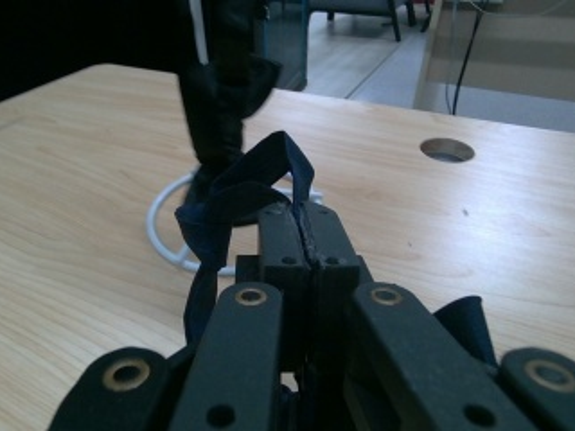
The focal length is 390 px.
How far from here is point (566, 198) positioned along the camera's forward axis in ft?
1.067

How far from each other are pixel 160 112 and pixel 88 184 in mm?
158

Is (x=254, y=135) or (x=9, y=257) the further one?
(x=254, y=135)

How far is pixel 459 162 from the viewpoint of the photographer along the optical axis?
36.8cm

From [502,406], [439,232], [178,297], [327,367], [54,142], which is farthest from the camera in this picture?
[54,142]

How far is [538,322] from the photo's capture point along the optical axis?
231 mm

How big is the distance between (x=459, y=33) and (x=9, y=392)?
146.8 cm

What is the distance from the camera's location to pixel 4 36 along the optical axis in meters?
1.012

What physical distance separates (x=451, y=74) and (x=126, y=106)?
124.1 cm

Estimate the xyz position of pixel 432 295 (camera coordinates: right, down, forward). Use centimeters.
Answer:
(8.8, 4.9, 24.5)

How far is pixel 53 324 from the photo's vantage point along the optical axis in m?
0.225

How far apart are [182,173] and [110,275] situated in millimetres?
129

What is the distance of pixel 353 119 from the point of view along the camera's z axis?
1.454ft

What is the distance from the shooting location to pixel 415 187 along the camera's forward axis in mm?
337

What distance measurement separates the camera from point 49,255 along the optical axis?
0.886 ft

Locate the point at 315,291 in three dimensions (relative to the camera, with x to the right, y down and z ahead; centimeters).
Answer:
(0.6, 1.6, 8.1)

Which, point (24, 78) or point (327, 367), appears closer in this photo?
point (327, 367)

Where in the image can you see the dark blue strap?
[234, 193]
